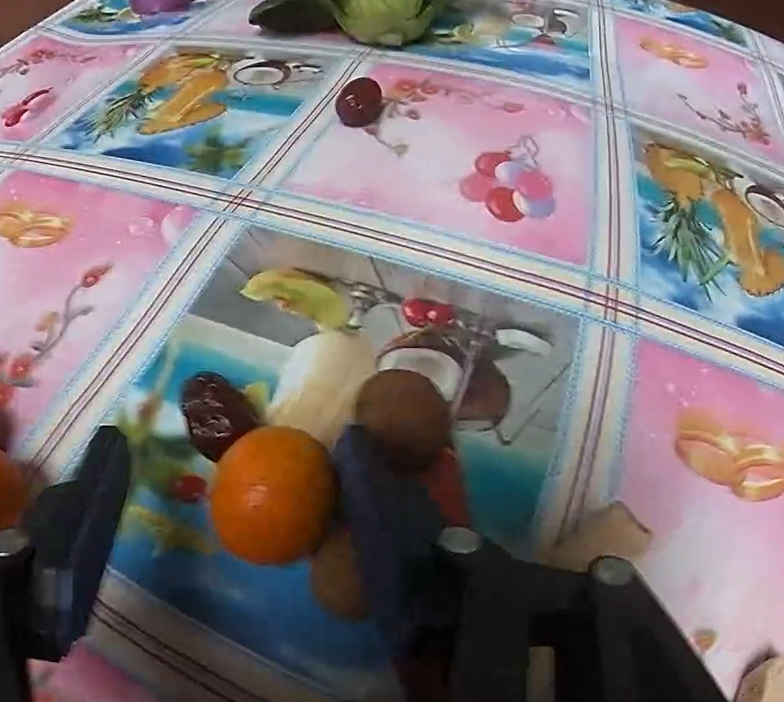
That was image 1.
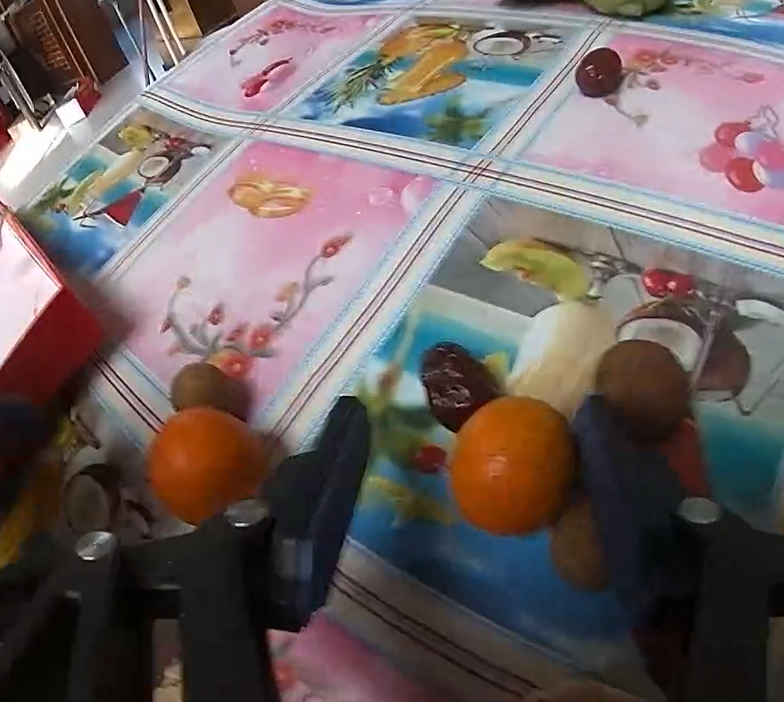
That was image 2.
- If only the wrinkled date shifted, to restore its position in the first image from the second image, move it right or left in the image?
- Left.
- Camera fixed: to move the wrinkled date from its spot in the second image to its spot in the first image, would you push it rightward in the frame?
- No.
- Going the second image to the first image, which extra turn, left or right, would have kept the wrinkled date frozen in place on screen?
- Left.
